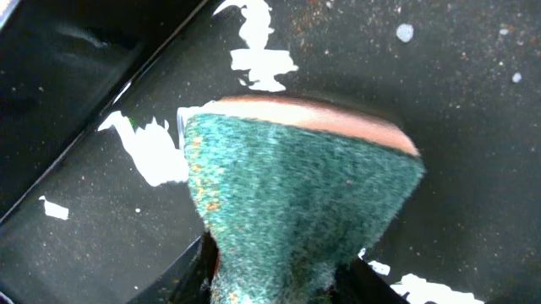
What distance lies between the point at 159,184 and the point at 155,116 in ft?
0.08

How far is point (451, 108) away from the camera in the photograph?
80mm

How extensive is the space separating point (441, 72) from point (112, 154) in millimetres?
113

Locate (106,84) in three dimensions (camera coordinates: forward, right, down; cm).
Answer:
(8.7, -5.3, -2.2)

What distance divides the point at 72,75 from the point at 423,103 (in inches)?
3.95

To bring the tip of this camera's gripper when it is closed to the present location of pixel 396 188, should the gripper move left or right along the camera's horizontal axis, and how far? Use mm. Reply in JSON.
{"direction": "right", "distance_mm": 29}

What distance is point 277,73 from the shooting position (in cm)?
8.5

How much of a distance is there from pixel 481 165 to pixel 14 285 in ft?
0.65

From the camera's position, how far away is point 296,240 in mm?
66

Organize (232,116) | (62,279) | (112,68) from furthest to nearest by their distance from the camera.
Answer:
(62,279) → (112,68) → (232,116)

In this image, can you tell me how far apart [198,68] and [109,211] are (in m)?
0.07

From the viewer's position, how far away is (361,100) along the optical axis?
0.274 ft

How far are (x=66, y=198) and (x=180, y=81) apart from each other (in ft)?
0.23

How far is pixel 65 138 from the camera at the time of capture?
97 mm

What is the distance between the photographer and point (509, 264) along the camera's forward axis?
0.09 metres

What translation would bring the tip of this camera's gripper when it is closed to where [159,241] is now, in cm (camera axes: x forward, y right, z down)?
(1.4, -4.4, 0.2)

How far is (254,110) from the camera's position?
0.207 feet

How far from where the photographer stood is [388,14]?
77 millimetres

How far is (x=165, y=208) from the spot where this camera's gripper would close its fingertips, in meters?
0.04

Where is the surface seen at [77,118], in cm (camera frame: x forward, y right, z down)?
(9.3, -6.6, -1.2)

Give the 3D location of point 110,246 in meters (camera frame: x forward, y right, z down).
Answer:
(0.113, -0.067, 0.039)

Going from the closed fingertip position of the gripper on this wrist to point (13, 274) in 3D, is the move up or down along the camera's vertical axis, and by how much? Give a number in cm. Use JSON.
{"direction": "down", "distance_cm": 2.3}

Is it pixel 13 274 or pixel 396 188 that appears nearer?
pixel 396 188

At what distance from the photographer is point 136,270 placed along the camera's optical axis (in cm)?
11.5

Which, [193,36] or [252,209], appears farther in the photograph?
[193,36]

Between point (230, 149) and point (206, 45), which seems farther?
point (206, 45)

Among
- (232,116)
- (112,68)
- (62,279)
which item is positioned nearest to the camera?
(232,116)
